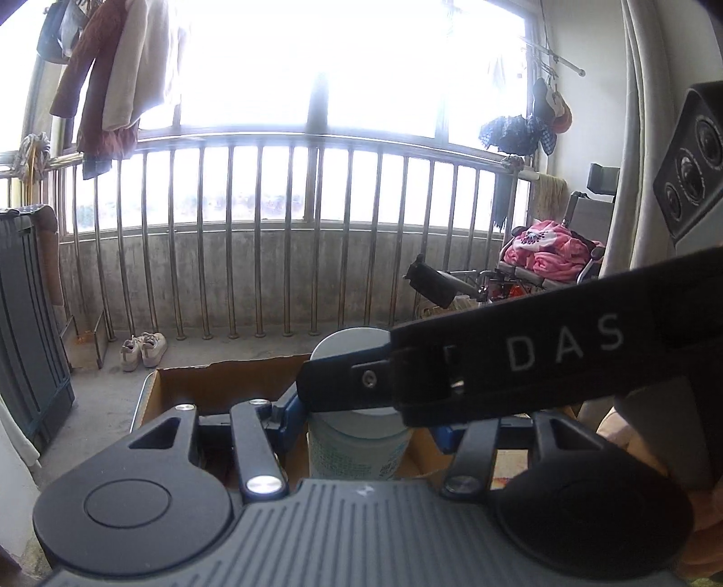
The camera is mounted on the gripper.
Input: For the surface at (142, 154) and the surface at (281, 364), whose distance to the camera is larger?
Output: The surface at (142, 154).
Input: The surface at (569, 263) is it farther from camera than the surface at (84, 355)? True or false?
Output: False.
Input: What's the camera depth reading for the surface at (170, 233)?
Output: 159 cm.
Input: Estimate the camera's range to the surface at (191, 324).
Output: 179 cm.
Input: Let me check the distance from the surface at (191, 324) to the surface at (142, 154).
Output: 102 cm.
